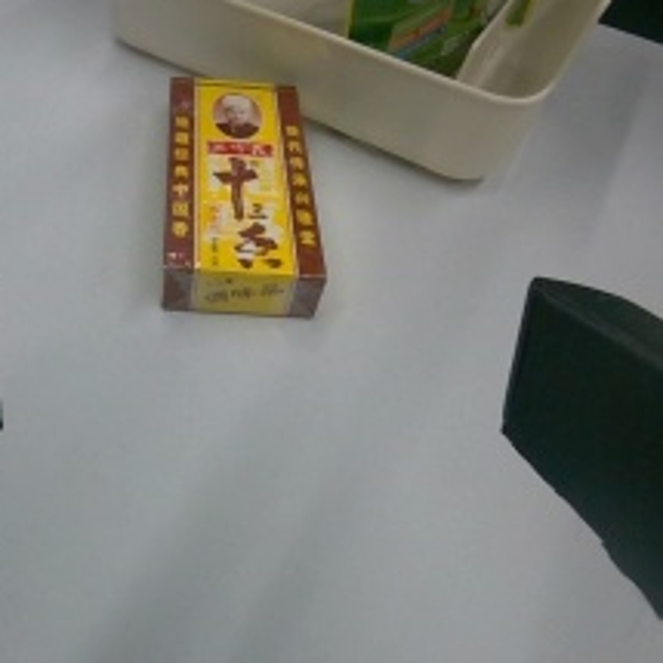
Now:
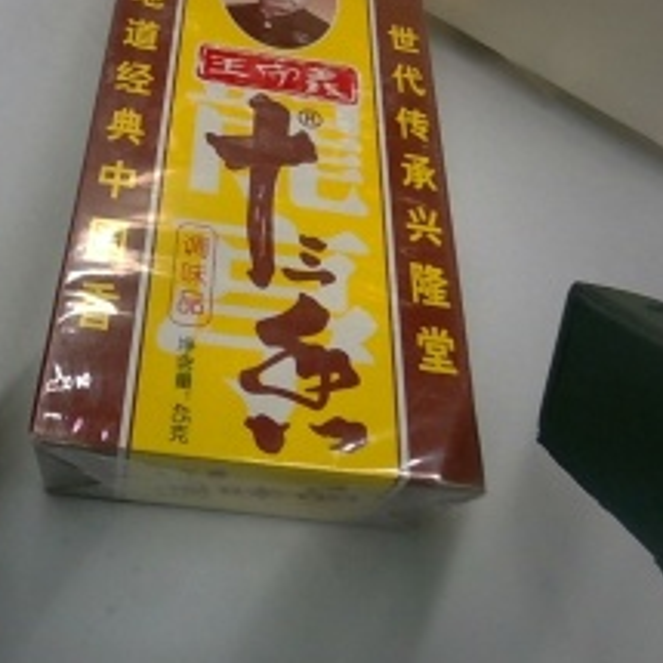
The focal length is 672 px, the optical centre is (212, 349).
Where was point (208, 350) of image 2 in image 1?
[222, 240]
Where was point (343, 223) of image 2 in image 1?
[269, 198]
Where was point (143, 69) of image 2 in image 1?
[184, 150]
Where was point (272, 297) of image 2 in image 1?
[243, 223]
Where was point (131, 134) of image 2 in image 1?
[183, 174]
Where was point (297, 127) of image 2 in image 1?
[249, 167]
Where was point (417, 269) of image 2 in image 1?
[299, 213]
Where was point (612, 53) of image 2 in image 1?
[392, 129]
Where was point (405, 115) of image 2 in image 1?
[293, 160]
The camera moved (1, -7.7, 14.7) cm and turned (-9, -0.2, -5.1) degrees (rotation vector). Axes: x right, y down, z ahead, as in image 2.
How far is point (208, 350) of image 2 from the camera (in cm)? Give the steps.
Match in image 1: (222, 240)
Lens distortion: small
Corrected for the turn = (222, 240) rotated by (9, 0.2, 5.1) degrees = (240, 130)
Parallax in y = 130 − 350 = -220 px
Pixels from centre = 130 − 349 = -219 px
Depth = (focal length × move down − pixels from centre × move ahead) ÷ parallax = (672 × (-7.7) − (-219) × 14.7) ÷ (-220) = (-5174.4 − (-3219.3)) ÷ (-220) = -1955.1 ÷ (-220) = 8.9 cm
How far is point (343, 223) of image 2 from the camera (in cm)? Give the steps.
Match in image 1: (269, 198)
Lens distortion: small
Corrected for the turn = (269, 198) rotated by (9, 0.2, 5.1) degrees = (293, 88)
Parallax in y = 88 − 223 = -135 px
Pixels from centre = 88 − 349 = -261 px
Depth = (focal length × move down − pixels from centre × move ahead) ÷ parallax = (672 × (-7.7) − (-261) × 14.7) ÷ (-135) = (-5174.4 − (-3836.7)) ÷ (-135) = -1337.7 ÷ (-135) = 9.9 cm
